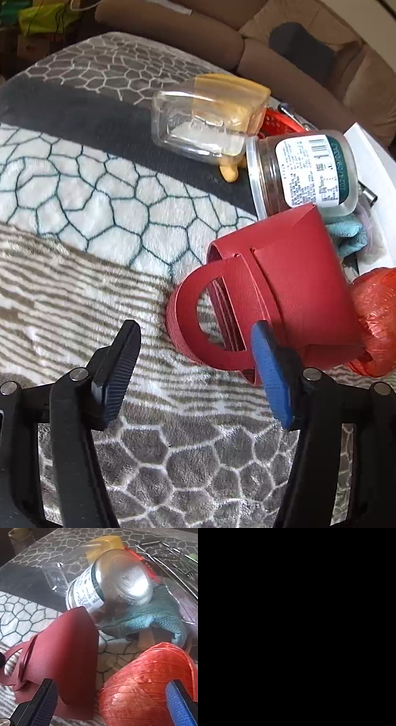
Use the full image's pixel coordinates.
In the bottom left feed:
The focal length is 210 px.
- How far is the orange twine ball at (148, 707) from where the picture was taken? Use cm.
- Close to 13.7 cm.
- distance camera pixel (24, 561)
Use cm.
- Its depth is about 47.3 cm.
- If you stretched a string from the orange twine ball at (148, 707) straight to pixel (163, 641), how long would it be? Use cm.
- I get 12.5 cm.
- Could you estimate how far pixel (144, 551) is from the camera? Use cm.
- About 31.2 cm from the camera.
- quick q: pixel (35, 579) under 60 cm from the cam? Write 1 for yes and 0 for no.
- 1
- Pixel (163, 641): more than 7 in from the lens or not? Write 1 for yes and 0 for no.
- 1
